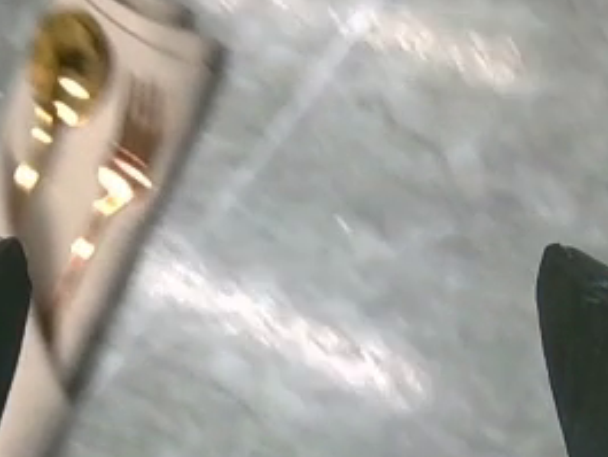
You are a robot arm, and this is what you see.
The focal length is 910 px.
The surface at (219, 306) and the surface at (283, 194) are 0.059 meters apart.
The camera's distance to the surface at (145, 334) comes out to 0.420 meters.
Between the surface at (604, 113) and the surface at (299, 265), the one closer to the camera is the surface at (604, 113).
